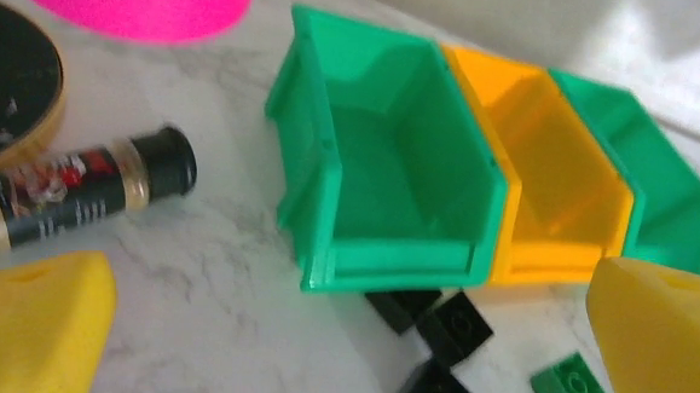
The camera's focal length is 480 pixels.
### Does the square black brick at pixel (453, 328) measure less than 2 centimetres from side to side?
No.

